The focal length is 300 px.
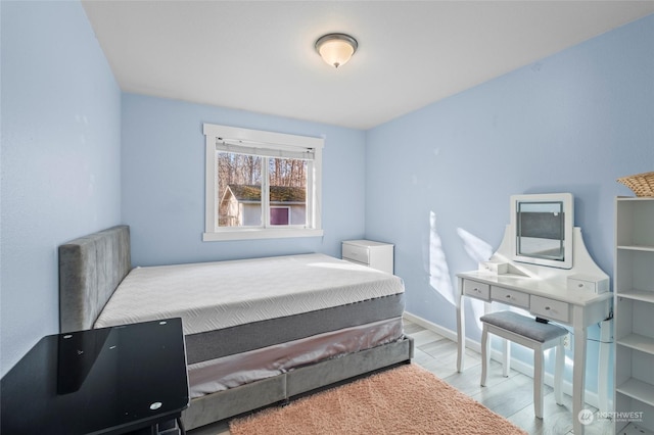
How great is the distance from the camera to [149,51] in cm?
221

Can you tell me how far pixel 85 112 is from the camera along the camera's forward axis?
1783 mm

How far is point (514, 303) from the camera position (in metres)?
2.06

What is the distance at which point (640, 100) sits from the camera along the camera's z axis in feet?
5.97

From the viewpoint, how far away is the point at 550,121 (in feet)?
7.35

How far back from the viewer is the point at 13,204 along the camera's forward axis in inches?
39.6

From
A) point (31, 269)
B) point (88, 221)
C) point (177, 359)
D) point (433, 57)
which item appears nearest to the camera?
point (177, 359)

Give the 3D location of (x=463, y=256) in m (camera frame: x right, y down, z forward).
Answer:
(1.35, 0.39, 2.91)

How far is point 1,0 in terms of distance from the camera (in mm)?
918

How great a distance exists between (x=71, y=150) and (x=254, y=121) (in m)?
2.21

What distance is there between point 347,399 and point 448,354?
3.89 ft

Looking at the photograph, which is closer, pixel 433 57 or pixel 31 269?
pixel 31 269

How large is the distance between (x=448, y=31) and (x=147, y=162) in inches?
116

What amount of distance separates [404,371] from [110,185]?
2888 mm

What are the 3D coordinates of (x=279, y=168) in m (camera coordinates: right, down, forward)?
(-0.62, -0.64, 3.88)

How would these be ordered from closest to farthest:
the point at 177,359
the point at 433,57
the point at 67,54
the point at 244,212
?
the point at 177,359
the point at 67,54
the point at 433,57
the point at 244,212

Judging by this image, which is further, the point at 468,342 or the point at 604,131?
the point at 468,342

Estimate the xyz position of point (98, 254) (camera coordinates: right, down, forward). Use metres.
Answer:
(-1.32, 0.22, 1.71)

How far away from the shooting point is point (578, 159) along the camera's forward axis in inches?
82.2

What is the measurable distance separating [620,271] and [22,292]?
2888mm

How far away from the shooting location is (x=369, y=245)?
374 cm

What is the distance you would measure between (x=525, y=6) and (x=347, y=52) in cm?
106

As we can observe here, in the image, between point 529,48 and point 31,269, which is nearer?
point 31,269
